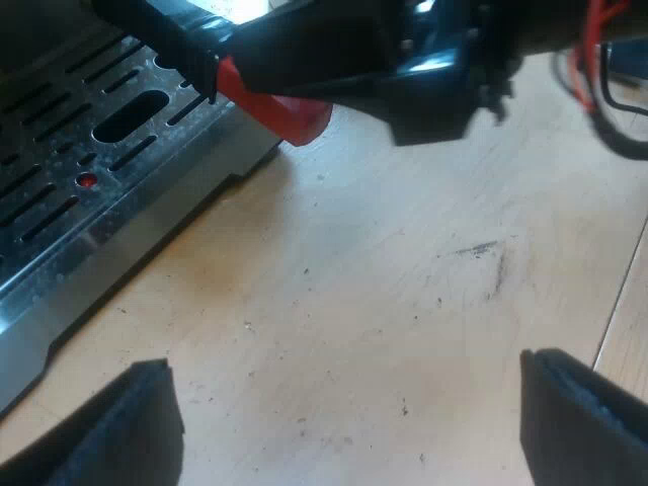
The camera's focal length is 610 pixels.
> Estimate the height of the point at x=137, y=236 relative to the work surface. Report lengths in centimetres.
Approx. 3.7 cm.
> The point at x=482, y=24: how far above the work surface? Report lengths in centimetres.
Approx. 20.5 cm.
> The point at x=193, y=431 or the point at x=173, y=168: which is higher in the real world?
The point at x=173, y=168.
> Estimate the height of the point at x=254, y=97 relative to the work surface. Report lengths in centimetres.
Approx. 14.7 cm.
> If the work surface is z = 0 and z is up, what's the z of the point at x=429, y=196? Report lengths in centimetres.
Approx. 0.0 cm.
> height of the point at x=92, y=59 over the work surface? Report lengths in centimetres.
Approx. 5.9 cm.
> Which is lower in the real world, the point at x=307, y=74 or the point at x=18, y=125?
The point at x=18, y=125.
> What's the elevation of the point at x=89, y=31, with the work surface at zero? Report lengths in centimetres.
Approx. 6.0 cm.
